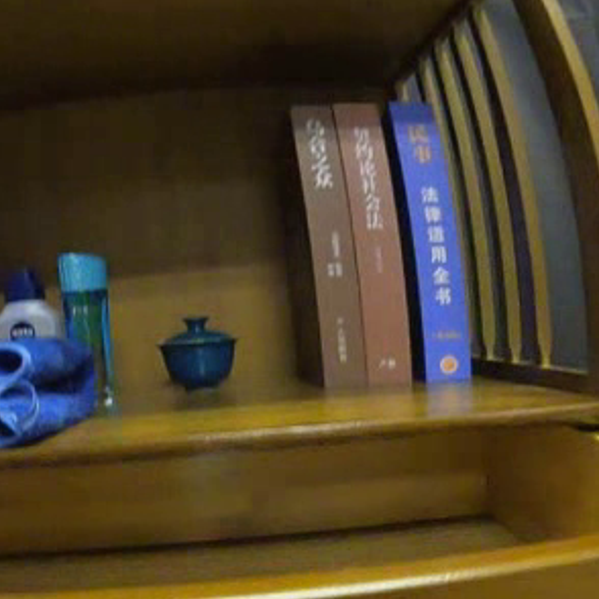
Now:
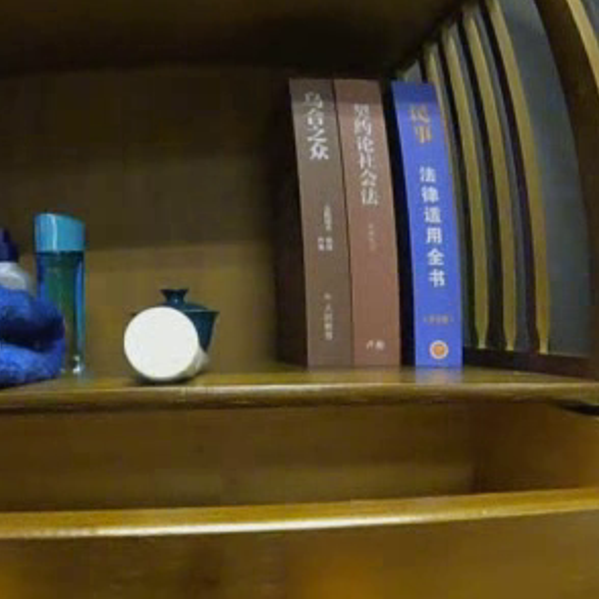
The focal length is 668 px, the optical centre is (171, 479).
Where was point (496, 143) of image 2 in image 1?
[491, 155]
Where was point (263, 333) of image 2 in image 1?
[281, 351]
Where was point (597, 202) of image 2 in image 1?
[588, 225]
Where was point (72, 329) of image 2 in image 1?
[101, 363]
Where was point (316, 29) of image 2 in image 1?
[313, 50]
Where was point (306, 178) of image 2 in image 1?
[312, 206]
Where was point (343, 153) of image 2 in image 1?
[346, 180]
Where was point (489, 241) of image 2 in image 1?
[492, 256]
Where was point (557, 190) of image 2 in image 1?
[562, 183]
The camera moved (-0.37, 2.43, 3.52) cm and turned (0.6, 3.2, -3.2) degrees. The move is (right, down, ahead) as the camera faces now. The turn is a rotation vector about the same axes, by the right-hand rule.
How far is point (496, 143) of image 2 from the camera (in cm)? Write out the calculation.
In image 1: (491, 155)
Lens distortion: too large to triangulate
Estimated depth ≈ 39.1 cm
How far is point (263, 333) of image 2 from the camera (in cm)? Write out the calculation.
In image 1: (281, 351)
Lens distortion: too large to triangulate
Estimated depth ≈ 61.0 cm
